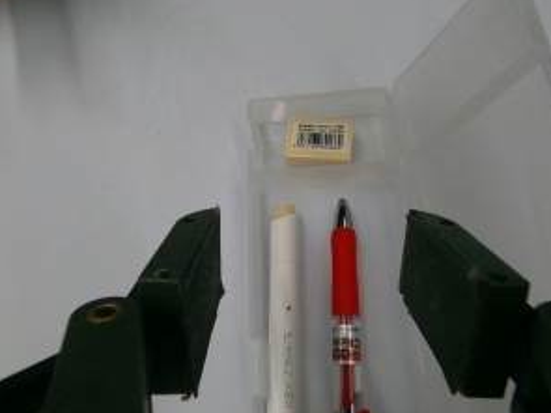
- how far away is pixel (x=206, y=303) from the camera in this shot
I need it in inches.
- About 3.4 in
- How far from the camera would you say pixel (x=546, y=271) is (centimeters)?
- About 12.7 cm
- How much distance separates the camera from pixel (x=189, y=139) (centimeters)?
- About 22.5 cm
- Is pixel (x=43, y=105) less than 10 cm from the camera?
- No
